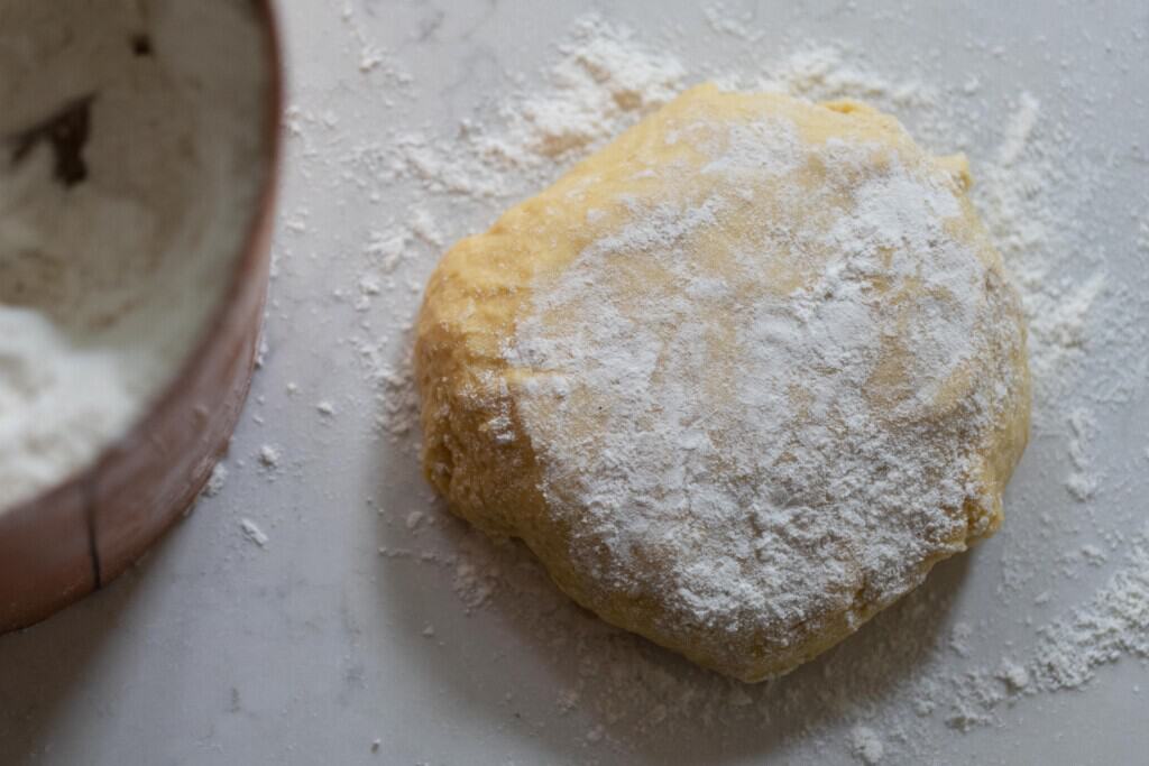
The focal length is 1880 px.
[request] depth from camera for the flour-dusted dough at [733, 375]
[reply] 49.6 cm
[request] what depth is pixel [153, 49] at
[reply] 43.0 cm
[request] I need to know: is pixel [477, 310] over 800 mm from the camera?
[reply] nope
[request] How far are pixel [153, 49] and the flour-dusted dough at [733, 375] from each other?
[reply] 17.0 cm
